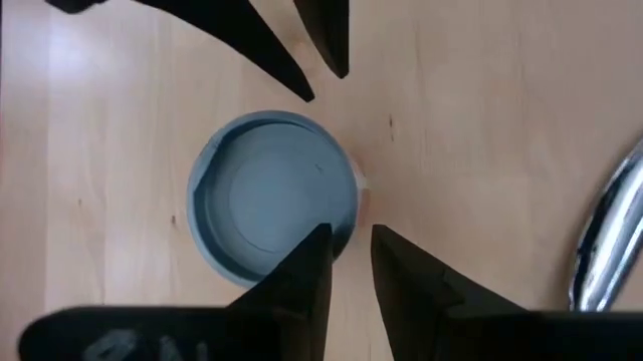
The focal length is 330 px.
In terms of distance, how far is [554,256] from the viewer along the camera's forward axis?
139 mm

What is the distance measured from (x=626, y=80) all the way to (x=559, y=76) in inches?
0.96

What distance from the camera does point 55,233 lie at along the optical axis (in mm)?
202

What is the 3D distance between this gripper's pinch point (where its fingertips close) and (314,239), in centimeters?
2.8

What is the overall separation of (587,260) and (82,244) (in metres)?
0.262

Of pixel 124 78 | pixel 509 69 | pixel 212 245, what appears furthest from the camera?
pixel 124 78

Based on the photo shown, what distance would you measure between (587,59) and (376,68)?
0.089m

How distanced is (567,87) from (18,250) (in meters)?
0.321

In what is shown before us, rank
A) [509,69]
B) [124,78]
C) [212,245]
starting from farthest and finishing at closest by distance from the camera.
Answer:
[124,78]
[509,69]
[212,245]

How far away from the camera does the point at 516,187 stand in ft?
0.468

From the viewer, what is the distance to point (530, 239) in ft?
0.464

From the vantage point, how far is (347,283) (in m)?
0.160

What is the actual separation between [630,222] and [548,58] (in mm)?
75

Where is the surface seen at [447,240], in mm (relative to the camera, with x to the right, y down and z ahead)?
(59, 28, 149)

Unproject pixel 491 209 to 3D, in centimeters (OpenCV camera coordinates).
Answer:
(7.7, 1.3, 14.5)

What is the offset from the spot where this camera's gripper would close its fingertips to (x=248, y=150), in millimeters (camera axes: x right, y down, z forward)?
(-38, -30, 15)

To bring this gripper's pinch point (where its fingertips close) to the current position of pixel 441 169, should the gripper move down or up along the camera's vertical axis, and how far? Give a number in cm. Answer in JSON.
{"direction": "up", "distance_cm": 2.3}

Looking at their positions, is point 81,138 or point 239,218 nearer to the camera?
point 239,218

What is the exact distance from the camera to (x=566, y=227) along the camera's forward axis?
0.138 m

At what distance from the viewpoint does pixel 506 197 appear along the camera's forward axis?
0.144 m

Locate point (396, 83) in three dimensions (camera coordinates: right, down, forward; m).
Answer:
(0.036, -0.046, 0.155)

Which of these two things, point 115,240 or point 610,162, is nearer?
point 610,162

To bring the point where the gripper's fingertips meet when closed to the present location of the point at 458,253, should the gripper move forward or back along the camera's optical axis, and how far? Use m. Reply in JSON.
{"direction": "forward", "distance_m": 0.039}

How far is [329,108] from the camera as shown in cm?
16.2

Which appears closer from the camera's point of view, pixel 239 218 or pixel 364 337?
pixel 239 218

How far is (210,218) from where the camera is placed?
126 millimetres
